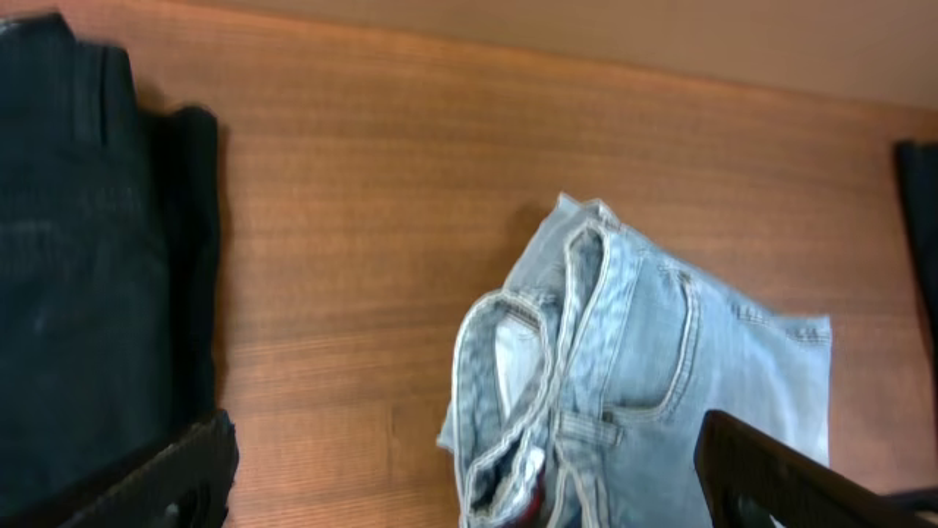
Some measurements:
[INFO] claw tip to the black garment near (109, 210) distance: 227 millimetres
